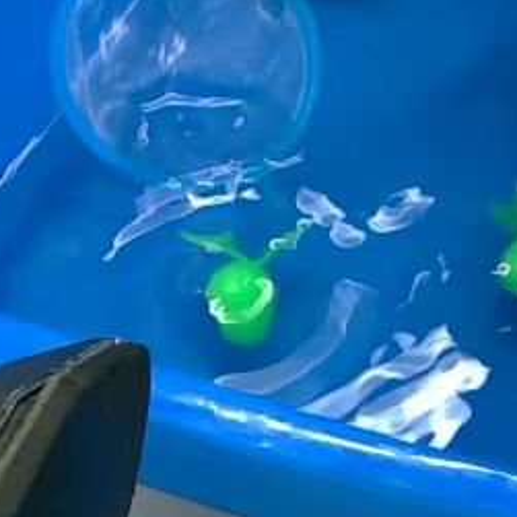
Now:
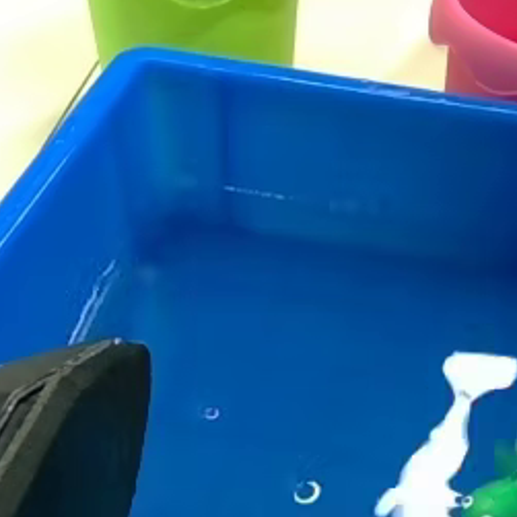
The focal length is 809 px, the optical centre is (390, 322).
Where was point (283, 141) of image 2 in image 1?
out of view
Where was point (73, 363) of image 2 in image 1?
on the gripper
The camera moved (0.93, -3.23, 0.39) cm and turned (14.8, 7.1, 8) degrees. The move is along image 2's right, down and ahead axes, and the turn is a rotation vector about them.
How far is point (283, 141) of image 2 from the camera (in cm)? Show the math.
Match in image 1: out of view, so can't triangulate
Estimated depth ≈ 28.0 cm
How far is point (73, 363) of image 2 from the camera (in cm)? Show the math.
Match in image 1: it moves with the camera, so can't triangulate
Estimated depth ≈ 8.0 cm
